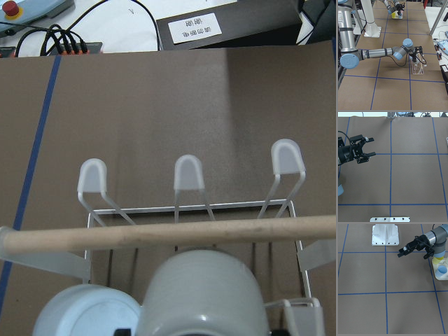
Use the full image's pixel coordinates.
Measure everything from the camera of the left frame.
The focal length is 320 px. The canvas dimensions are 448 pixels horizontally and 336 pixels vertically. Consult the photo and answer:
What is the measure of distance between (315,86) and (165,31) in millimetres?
257

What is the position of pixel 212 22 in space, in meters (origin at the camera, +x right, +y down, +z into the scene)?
(0.073, -0.239, 0.531)

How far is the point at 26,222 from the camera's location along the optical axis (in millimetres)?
388

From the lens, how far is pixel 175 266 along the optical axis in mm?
167

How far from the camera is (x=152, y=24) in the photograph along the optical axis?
2.085 ft

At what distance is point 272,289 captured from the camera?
12.96 inches

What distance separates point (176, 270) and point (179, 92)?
317 mm

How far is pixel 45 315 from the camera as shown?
0.723ft

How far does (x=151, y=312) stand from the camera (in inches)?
5.63

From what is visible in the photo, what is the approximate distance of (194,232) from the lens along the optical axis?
18.7 centimetres

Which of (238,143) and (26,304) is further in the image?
(238,143)

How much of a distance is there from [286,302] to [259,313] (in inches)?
1.97

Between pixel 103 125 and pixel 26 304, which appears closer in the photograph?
pixel 26 304

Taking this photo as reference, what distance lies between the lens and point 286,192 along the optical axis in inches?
14.51

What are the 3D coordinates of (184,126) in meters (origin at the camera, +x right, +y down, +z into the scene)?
(0.021, -0.054, 0.417)

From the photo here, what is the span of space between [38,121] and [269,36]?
38.1 centimetres

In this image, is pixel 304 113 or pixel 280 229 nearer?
pixel 280 229
